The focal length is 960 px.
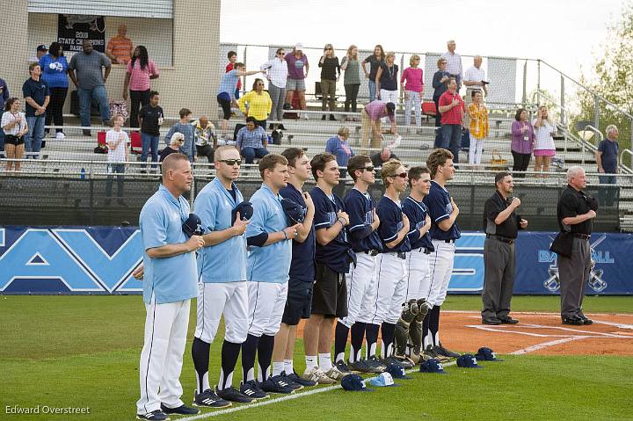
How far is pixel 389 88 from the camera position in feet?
86.2

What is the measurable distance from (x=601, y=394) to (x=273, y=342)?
335 cm

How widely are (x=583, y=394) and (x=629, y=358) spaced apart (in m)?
2.82

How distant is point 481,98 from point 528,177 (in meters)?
2.55

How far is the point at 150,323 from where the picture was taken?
26.1ft

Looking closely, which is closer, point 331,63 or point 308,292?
point 308,292

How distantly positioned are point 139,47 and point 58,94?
2495 mm

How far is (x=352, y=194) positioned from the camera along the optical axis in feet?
34.7

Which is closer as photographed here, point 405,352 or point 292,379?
point 292,379

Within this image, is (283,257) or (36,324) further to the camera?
(36,324)

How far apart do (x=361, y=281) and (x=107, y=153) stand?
43.8 feet

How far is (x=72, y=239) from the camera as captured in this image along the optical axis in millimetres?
18766

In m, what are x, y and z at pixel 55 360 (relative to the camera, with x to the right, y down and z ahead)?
(-3.03, 1.75, 11.12)

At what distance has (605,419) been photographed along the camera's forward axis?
8414mm

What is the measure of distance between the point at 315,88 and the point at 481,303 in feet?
35.0

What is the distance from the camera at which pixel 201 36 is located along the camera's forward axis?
27.8m

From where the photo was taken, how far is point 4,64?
85.3ft

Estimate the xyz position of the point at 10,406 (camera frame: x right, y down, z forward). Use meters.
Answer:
(-2.69, 1.73, 8.43)

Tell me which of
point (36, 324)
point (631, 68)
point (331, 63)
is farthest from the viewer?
point (631, 68)

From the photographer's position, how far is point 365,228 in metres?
10.3

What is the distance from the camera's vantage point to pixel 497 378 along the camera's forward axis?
34.0ft

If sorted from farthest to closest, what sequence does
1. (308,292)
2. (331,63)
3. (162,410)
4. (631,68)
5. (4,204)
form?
(631,68), (331,63), (4,204), (308,292), (162,410)

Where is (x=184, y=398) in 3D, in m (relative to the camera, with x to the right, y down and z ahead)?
(-1.24, 1.76, 8.97)
